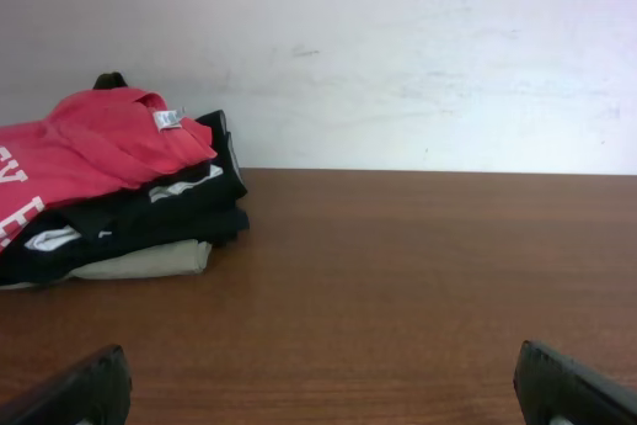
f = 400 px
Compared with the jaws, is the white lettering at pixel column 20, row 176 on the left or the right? For the white lettering at pixel column 20, row 176, it's left.
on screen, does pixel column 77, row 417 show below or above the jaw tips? In the picture, pixel column 77, row 417 is below the jaw tips.
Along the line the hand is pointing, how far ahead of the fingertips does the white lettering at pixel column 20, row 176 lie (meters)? Still 0.27 m.
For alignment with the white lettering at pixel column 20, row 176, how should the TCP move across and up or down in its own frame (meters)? You'd move 0.27 m left and 0.05 m down.
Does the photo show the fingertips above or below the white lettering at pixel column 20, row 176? In the photo, the fingertips are below the white lettering at pixel column 20, row 176.
